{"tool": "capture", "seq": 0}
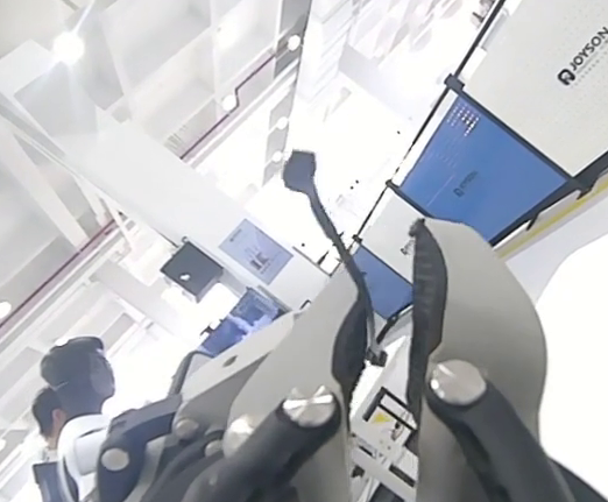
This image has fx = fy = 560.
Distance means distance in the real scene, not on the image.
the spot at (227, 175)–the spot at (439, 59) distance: 3.47 metres.
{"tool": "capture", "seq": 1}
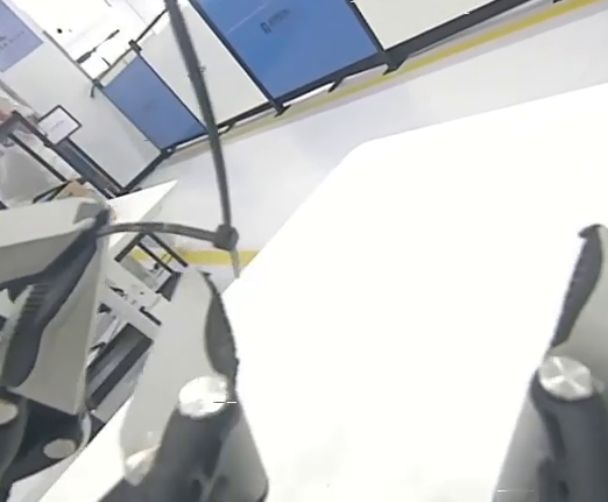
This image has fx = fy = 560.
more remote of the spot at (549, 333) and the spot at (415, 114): The spot at (415, 114).
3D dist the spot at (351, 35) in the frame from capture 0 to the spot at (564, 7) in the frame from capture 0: 5.60 metres.
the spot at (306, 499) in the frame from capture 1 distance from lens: 0.31 metres.
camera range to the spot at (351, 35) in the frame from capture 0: 7.55 metres.
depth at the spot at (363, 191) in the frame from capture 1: 0.58 metres.
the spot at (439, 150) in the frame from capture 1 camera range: 0.53 metres.
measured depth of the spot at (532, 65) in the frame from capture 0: 2.62 metres.
